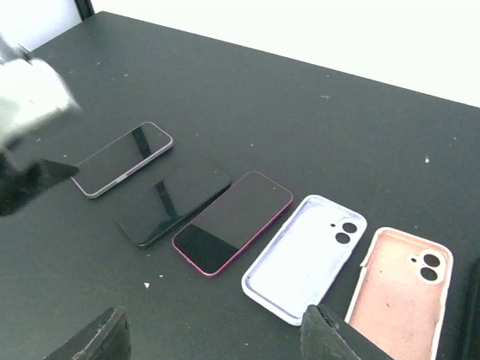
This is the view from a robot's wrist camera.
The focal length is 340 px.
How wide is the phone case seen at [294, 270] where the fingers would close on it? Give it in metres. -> Approx. 0.077 metres.
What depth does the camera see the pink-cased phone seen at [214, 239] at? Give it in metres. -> Approx. 0.387 metres.
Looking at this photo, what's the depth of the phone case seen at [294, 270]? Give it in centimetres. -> Approx. 35.8 centimetres.
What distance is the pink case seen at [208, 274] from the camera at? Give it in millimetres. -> Approx. 362 millimetres.
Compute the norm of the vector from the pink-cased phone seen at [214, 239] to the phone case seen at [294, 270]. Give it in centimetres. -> Approx. 9.4 centimetres.
